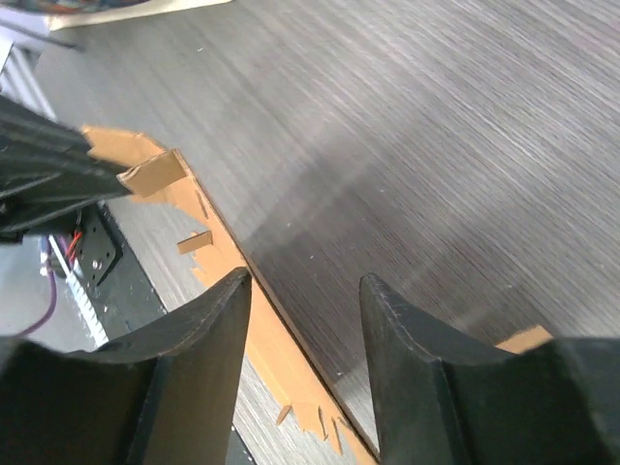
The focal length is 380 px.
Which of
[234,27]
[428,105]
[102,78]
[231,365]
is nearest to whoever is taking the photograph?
[231,365]

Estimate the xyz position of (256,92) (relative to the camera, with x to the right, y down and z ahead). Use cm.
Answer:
(-4.9, -12.4, 33.7)

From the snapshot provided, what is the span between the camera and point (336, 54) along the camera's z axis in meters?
0.296

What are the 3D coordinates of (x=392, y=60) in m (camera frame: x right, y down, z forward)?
(0.059, -0.124, 0.274)

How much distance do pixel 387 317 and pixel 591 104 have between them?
0.681 feet

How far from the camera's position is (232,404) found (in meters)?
0.116

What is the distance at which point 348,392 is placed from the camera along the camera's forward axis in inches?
11.57

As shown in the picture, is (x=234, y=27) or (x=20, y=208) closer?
(x=20, y=208)

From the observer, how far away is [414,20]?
265 millimetres

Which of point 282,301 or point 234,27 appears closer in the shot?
point 282,301

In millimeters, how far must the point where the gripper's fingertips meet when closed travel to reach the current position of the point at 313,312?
167

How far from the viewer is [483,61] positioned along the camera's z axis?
243 millimetres

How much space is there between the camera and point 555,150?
22.4 cm

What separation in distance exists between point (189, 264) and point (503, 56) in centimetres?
31.8

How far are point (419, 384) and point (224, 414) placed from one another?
0.061 m

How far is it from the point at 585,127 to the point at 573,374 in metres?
0.238

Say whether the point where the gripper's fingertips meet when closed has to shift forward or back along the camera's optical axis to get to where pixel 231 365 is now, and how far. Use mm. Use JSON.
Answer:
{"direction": "back", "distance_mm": 37}

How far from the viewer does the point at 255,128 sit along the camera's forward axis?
1.109 feet

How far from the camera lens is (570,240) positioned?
22.1cm

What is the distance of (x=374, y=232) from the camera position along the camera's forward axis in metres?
0.282

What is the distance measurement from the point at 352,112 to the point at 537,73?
12.3 cm

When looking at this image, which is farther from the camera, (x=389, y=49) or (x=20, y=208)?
(x=389, y=49)

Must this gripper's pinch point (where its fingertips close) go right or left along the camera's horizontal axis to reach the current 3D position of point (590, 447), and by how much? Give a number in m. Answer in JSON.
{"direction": "right", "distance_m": 0.027}

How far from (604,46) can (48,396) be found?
28.6cm

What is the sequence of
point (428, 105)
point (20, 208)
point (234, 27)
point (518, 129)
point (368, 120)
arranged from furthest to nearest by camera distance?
point (234, 27) > point (368, 120) > point (428, 105) > point (518, 129) > point (20, 208)

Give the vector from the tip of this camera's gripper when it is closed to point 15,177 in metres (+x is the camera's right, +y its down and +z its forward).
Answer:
(-0.139, -0.044, 0.030)

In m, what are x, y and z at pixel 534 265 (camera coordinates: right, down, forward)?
(0.136, 0.021, 0.230)
